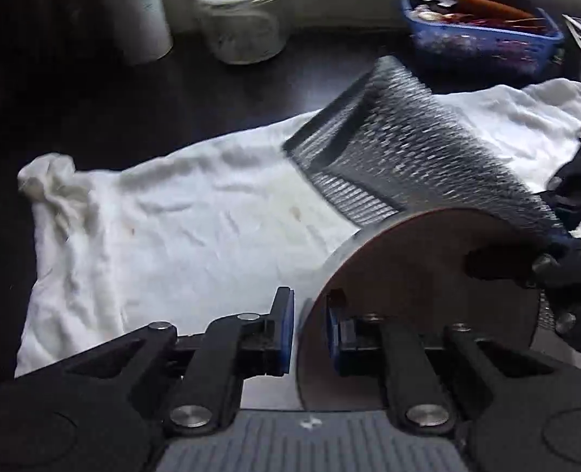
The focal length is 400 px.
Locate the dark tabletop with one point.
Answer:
(149, 109)

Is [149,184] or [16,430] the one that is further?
[149,184]

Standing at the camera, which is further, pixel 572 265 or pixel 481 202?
pixel 481 202

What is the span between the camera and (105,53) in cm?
45.1

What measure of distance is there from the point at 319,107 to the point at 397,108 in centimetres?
22.0

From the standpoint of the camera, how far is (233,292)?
245 mm

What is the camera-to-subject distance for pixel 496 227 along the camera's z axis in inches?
5.87

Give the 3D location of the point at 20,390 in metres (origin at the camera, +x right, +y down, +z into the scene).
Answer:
(-0.050, 0.030, 0.059)

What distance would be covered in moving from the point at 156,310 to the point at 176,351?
0.525ft

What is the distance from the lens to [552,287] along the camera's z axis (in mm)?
119

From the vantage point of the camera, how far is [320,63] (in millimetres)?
394

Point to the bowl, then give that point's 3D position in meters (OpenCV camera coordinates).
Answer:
(420, 266), at (0.054, 0.013, 0.164)

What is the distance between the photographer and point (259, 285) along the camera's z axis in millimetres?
246

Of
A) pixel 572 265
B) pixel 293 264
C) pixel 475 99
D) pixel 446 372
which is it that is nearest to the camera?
pixel 446 372

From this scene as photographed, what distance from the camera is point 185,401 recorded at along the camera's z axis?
2.62 inches

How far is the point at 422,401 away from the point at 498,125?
0.313 m

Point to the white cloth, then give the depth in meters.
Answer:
[183,229], 0.278 meters

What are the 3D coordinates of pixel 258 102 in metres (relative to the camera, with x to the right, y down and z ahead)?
(-0.030, -0.124, 0.362)

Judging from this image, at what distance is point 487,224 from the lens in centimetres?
14.9

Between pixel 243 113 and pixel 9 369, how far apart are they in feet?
0.949
